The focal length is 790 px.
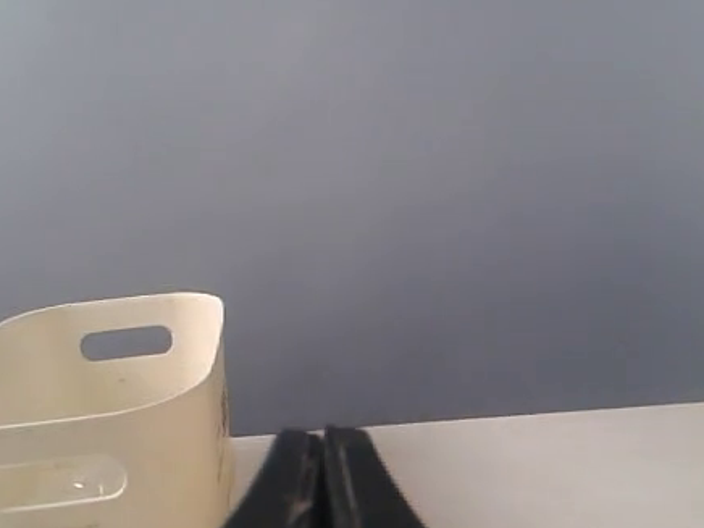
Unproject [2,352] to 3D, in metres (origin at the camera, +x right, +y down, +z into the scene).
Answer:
(-0.267, 0.068, 0.601)

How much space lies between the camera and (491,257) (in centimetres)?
91.5

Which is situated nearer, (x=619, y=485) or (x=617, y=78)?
(x=619, y=485)

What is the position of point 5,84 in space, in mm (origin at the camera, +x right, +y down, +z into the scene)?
(-383, -198, 877)

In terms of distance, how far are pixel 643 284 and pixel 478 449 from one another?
36.8 centimetres

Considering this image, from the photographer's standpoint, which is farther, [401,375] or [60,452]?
[401,375]

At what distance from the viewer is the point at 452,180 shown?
895 mm

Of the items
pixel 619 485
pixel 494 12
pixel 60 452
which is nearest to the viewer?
pixel 60 452

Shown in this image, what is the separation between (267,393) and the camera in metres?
0.96

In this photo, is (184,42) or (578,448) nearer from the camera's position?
(578,448)

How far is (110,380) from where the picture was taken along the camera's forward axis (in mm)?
666

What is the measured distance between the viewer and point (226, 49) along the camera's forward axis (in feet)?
2.84

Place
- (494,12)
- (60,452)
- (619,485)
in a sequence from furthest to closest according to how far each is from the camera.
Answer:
(494,12) > (619,485) > (60,452)

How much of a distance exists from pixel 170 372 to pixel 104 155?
337 mm

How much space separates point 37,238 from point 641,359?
2.350 feet

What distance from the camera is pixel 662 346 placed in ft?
3.08

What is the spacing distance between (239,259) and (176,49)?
0.24 metres

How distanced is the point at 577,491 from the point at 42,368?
1.402 feet

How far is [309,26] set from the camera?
0.86 m

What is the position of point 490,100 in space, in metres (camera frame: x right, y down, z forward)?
(0.150, -0.178, 0.876)

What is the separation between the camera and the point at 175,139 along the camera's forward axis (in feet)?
2.92

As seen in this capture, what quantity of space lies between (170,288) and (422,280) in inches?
11.63

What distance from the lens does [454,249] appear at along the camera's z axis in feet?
3.00
